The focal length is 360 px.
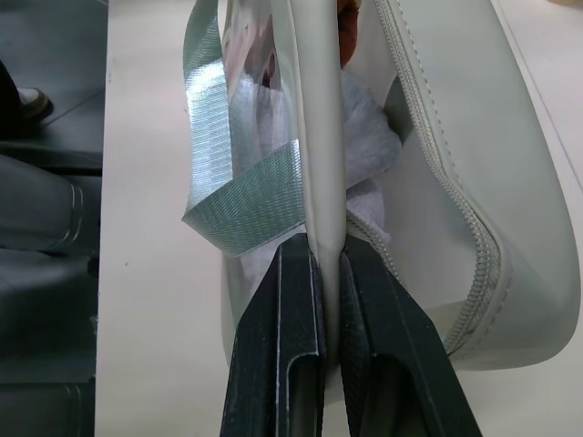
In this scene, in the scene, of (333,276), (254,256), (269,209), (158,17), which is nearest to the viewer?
(333,276)

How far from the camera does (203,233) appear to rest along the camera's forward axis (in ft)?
0.455

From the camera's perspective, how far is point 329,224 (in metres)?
0.079

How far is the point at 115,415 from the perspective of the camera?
0.199 metres

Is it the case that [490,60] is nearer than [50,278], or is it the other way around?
[490,60]

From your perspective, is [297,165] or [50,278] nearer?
[297,165]

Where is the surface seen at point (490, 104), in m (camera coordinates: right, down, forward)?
(0.053, -0.030, 0.093)

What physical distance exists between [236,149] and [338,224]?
8.7 cm

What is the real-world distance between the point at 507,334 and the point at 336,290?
1.68 inches

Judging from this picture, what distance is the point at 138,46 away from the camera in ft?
0.952

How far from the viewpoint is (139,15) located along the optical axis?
302 mm

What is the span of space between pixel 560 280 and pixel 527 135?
0.126 feet

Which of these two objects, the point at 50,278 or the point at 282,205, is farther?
the point at 50,278

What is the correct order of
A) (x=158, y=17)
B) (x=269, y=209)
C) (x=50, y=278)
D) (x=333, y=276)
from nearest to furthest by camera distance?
(x=333, y=276)
(x=269, y=209)
(x=158, y=17)
(x=50, y=278)

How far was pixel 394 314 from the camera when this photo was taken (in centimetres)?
6.4

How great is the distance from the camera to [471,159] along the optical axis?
0.283 feet

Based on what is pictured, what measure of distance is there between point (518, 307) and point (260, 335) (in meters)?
0.059

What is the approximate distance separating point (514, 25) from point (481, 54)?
1.240ft

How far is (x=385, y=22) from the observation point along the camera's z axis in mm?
96

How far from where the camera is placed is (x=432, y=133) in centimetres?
8.8

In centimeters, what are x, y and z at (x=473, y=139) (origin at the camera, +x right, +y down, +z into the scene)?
(4.6, -1.9, 8.8)

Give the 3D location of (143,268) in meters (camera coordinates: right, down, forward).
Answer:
(-0.092, 0.032, 0.229)

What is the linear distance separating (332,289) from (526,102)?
77 mm
